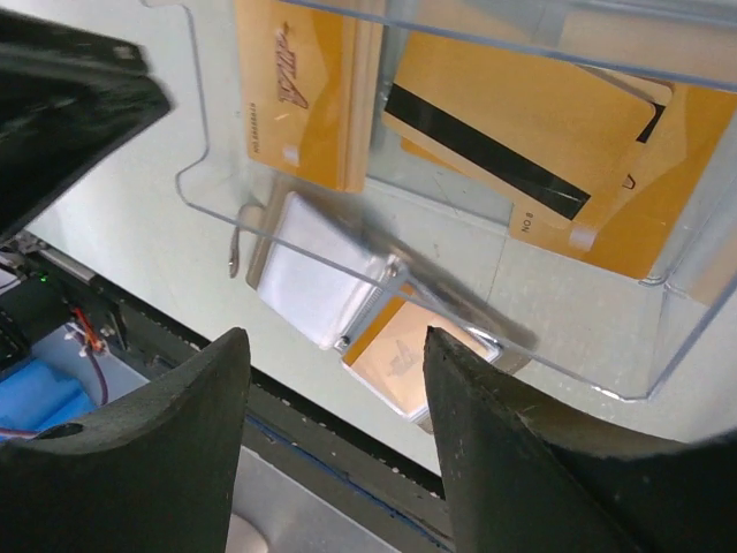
(1) Compare the depth of the spot at pixel (114, 122) and the spot at pixel (12, 311); which is closer to the camera?
Solution: The spot at pixel (114, 122)
(2) Looking at this photo, is the spot at pixel (123, 272) or the spot at pixel (114, 131) farther from where the picture was taken?
Solution: The spot at pixel (123, 272)
(3) What's the difference between how far the spot at pixel (312, 296) is and how far the spot at pixel (668, 269) is from the camera? Measure in millimetres. Roughly is fine. Write numbers in words.
Solution: One hundred two millimetres
(4) Report the depth value at the spot at pixel (646, 431). Measure in millimetres. Roughly is fine. Write numbers in words.
Solution: Two hundred thirty-eight millimetres
